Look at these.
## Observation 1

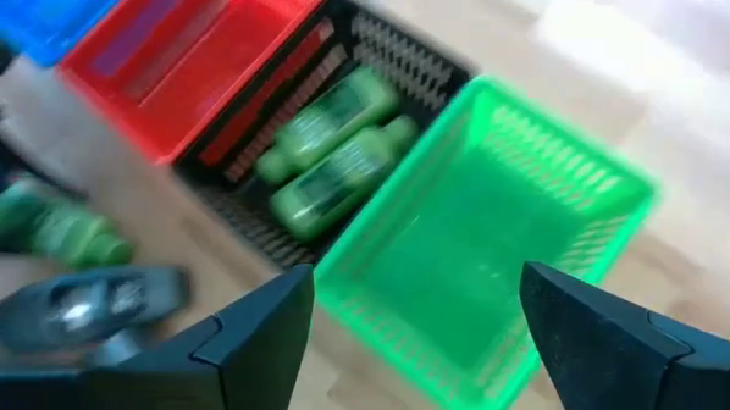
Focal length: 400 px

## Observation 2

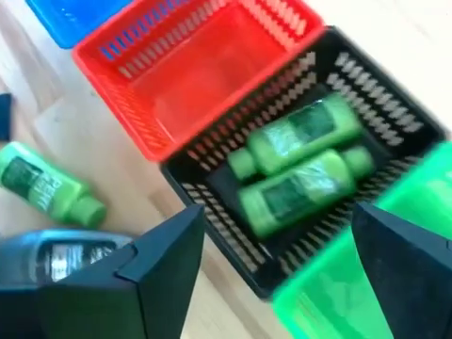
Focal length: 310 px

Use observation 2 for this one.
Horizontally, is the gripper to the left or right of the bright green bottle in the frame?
left
